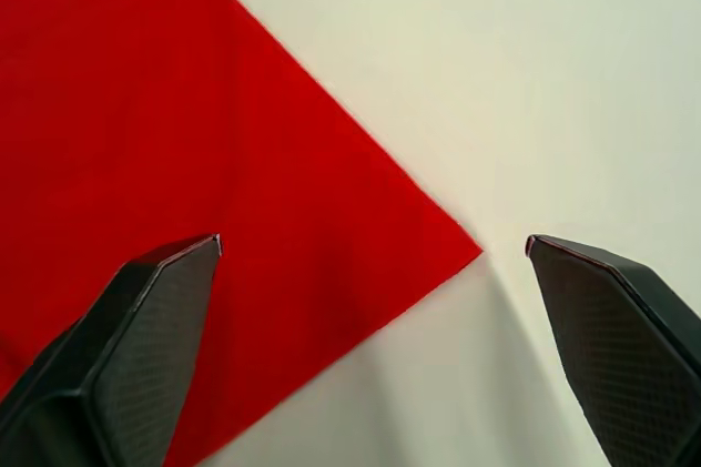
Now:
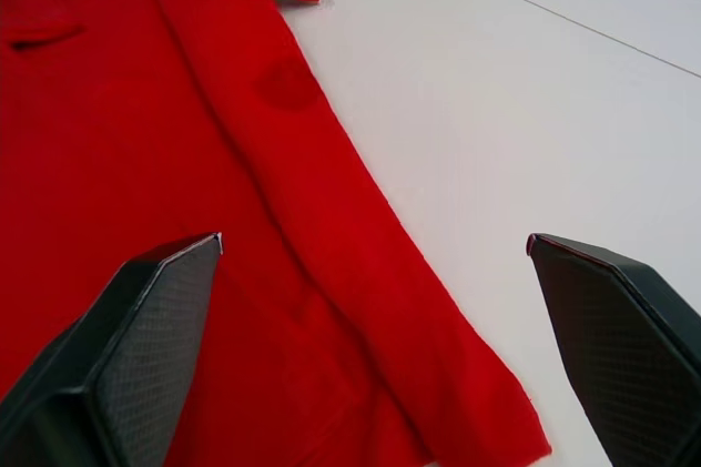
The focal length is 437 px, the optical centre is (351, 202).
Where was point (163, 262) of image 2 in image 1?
on the gripper
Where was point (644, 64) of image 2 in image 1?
out of view
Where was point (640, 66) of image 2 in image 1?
out of view
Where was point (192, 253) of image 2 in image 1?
on the gripper
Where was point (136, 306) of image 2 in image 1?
on the gripper
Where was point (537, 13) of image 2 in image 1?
out of view
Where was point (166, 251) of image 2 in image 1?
on the gripper
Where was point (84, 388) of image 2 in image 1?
on the gripper
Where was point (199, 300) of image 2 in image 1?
on the gripper
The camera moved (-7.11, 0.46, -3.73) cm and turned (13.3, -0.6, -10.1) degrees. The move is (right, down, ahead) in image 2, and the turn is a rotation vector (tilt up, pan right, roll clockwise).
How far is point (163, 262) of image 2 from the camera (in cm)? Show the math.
Match in image 1: it moves with the camera, so can't triangulate
Depth by eye ~ 7.2 cm
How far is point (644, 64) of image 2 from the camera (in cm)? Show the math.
Match in image 1: out of view, so can't triangulate
Depth by eye ~ 26.8 cm
